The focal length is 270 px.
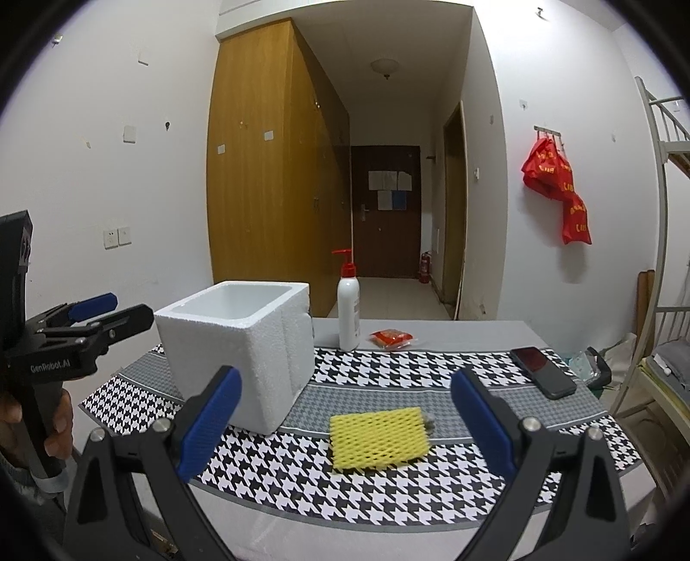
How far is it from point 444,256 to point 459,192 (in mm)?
690

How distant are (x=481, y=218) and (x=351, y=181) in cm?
244.4

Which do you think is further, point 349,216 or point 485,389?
point 349,216

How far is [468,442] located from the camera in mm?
259

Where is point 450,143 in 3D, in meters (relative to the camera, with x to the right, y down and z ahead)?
(1.063, -1.524, 2.207)

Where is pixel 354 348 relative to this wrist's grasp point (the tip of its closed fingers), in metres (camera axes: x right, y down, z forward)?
(0.015, 0.067, 0.369)

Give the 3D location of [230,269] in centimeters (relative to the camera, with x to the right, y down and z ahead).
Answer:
(-74.1, -15.9, 157.9)

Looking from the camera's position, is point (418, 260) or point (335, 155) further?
point (418, 260)

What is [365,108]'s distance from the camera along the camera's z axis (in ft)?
9.872

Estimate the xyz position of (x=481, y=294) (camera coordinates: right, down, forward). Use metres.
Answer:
(0.876, 0.001, 1.549)

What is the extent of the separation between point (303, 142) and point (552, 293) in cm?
184.4

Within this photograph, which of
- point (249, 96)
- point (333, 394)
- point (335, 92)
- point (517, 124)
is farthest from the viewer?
point (335, 92)

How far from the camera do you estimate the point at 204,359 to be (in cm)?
26.6

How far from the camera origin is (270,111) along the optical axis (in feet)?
4.062

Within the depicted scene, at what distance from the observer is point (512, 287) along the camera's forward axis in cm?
120.1

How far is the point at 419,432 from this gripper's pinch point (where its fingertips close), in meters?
0.190

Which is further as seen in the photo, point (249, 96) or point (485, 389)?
point (249, 96)

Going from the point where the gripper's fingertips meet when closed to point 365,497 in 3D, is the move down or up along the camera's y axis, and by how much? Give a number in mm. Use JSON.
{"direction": "down", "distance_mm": 164}

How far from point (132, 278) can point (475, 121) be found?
2221 millimetres

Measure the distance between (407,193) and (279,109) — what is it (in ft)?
8.452

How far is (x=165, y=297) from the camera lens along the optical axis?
118.6 centimetres

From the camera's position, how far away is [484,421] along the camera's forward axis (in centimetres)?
7.5

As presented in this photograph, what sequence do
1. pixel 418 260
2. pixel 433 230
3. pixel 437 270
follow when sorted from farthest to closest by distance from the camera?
pixel 418 260, pixel 433 230, pixel 437 270

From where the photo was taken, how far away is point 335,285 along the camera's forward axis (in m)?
2.816

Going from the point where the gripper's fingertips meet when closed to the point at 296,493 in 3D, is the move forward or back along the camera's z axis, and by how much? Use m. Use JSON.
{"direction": "forward", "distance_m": 0.077}

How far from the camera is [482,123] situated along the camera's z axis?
1.237 m

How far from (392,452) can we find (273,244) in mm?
1398
